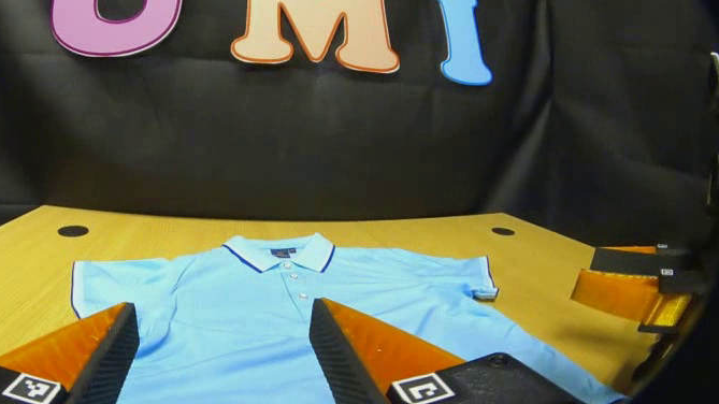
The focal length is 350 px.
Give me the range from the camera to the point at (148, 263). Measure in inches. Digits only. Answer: 13.6
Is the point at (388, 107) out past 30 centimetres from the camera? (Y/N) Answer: Y
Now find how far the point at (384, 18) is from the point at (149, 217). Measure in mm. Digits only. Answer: 643
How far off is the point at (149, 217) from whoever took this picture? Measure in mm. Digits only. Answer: 537
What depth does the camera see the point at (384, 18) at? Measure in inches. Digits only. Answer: 24.2
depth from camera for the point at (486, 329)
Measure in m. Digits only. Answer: 0.320
